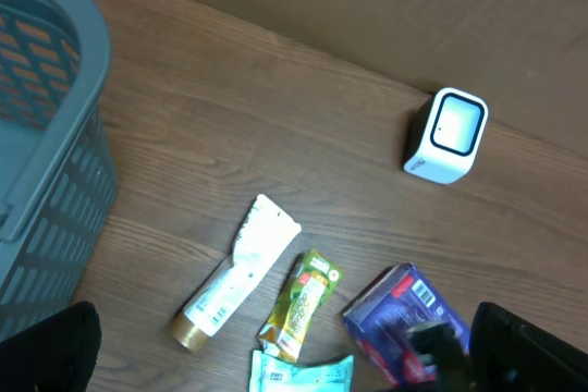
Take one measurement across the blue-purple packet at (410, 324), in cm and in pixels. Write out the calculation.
Physical size ≈ 12.5 cm
Opposite edges: (370, 360), (441, 297)
Apparent size = √((441 − 370)² + (360 − 297)²) = 95 px
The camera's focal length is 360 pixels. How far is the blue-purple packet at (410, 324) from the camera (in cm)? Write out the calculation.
Distance = focal length × physical size ÷ apparent size = 360 × 12.5 ÷ 95 = 47.4 cm
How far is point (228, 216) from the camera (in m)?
0.496
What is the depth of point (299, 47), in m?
0.597
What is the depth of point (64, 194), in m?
0.272
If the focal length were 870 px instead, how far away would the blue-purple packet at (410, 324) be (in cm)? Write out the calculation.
Distance = focal length × physical size ÷ apparent size = 870 × 12.5 ÷ 95 = 114.5 cm
